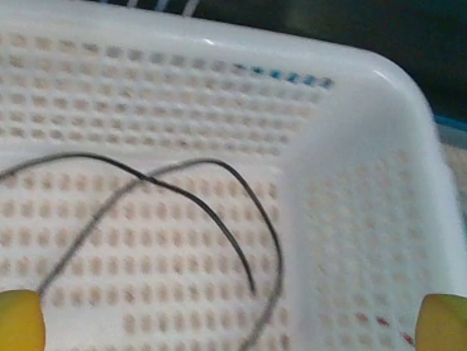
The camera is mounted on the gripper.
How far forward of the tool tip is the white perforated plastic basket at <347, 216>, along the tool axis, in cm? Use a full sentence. The forward distance from the fingertips along the gripper's pointing direction to the white perforated plastic basket at <347, 216> is 17.0 cm.
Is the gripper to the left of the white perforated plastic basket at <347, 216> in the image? yes
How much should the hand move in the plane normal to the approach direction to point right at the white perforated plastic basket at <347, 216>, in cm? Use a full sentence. It's 6.9 cm right and 9.8 cm down in the gripper's frame.
